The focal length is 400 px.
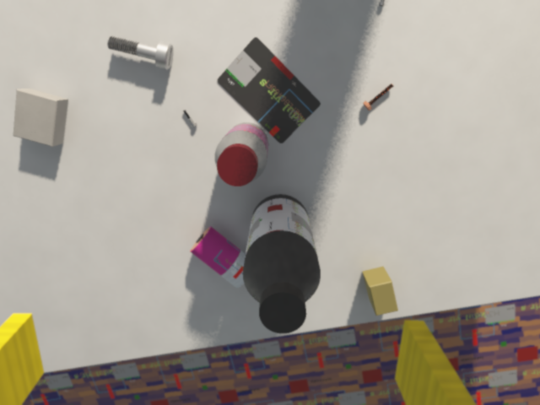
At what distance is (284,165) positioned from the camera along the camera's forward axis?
392 millimetres

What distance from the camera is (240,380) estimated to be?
1.47 meters

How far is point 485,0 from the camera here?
34.7 centimetres

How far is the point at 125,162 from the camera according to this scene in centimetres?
39.3

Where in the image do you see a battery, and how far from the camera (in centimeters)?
(220, 256), 38.8 centimeters

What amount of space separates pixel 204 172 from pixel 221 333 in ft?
0.62

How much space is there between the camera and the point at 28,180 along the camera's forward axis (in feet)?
1.31

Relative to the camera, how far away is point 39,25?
0.36m

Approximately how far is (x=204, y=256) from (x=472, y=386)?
57.88 inches

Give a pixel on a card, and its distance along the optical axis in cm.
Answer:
(268, 90), 37.0 cm

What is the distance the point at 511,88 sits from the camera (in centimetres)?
36.8

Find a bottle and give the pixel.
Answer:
(242, 154)

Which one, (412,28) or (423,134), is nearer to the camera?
(412,28)

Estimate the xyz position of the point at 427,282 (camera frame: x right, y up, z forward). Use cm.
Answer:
(16.7, -8.5, 42.8)

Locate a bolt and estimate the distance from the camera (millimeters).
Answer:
(190, 119), 376 millimeters

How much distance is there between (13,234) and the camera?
0.42 m

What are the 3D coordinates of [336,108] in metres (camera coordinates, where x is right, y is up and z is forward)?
(0.062, 0.089, 0.375)

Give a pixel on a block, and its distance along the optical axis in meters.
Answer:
(380,290), 0.394 meters

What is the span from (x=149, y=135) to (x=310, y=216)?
0.18 meters

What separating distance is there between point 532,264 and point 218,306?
336 mm
